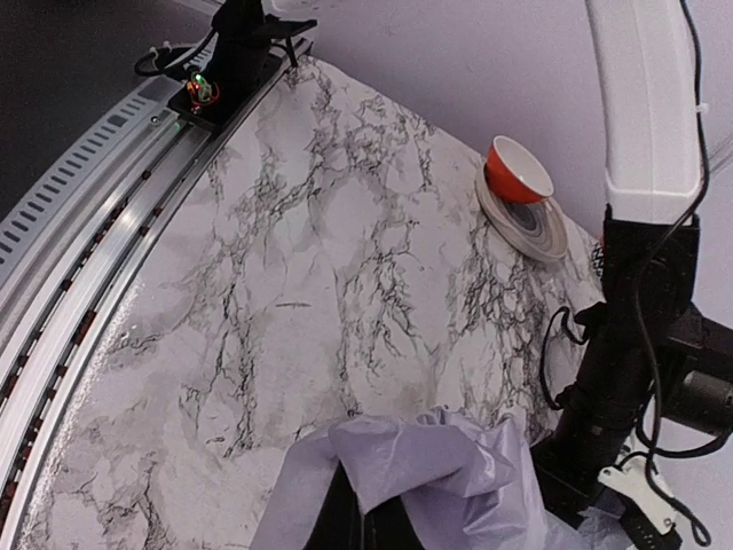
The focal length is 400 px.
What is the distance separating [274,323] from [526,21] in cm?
55.4

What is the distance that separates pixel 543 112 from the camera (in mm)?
587

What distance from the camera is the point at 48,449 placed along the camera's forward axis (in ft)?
0.569

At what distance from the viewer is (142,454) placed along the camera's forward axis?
0.203m

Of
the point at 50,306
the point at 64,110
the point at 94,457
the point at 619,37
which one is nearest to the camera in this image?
the point at 619,37

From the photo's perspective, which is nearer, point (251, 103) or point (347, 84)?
point (251, 103)

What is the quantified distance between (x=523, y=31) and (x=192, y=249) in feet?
1.815

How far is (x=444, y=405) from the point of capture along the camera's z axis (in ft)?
1.081

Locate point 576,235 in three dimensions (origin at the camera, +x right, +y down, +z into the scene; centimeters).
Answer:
(41.0, -6.8, 65.7)

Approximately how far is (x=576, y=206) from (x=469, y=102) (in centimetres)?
32.8

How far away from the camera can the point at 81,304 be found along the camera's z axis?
0.759 feet

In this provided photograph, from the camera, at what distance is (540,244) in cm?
53.9

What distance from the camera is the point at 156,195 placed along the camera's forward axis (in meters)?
0.304

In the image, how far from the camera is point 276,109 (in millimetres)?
437

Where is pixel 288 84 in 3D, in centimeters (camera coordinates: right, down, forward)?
(-9.1, -24.8, 47.8)

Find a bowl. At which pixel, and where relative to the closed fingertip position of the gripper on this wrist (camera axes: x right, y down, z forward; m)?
(518, 169), offset (0.238, -0.204, 0.446)

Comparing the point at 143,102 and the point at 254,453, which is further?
the point at 143,102

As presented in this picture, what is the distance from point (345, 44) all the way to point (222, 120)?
1.001 feet

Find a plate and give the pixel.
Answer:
[535,232]
